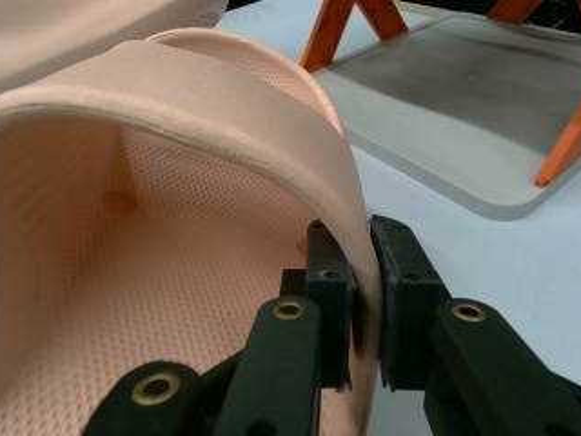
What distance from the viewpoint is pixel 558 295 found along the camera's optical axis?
178 mm

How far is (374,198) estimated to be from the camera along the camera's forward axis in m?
0.247

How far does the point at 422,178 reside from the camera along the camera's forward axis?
0.249 metres

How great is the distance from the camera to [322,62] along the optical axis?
1.230 ft

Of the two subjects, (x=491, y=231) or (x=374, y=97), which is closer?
(x=491, y=231)

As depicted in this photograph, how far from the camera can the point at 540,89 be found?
0.296 meters

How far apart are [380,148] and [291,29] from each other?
0.308 m

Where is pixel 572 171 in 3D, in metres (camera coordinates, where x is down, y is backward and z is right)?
(-0.028, -0.228, 0.172)

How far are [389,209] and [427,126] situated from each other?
8.7 centimetres

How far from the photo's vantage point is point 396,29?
0.406m

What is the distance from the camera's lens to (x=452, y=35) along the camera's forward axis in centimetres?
39.7

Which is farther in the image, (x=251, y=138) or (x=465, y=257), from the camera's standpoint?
(x=465, y=257)

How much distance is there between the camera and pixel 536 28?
379mm

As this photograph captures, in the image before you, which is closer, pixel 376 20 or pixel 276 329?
pixel 276 329

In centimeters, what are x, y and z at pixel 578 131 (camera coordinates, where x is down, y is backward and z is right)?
(-4.6, -20.0, 15.4)

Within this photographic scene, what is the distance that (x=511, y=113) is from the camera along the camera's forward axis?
27.7 centimetres

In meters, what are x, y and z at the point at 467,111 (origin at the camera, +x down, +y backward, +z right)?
(-0.080, -0.289, 0.134)

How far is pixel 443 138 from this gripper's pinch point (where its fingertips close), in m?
0.191

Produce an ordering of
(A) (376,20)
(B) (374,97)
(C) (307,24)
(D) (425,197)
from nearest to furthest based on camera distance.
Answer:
(D) (425,197) < (B) (374,97) < (A) (376,20) < (C) (307,24)

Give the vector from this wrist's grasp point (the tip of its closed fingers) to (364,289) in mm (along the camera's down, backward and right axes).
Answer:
(8, 31, -1)

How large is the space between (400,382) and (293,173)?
0.149 ft

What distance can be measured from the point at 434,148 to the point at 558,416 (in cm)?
23.9

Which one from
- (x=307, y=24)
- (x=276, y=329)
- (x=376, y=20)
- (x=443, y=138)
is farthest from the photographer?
(x=307, y=24)

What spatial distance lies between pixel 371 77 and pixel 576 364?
0.277 m

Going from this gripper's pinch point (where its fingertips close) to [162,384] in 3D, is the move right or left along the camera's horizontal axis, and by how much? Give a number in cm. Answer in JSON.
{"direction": "left", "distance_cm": 3.4}

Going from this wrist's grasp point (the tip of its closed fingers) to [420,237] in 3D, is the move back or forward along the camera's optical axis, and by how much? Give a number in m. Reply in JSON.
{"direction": "forward", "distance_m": 0.107}

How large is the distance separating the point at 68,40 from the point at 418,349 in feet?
0.894
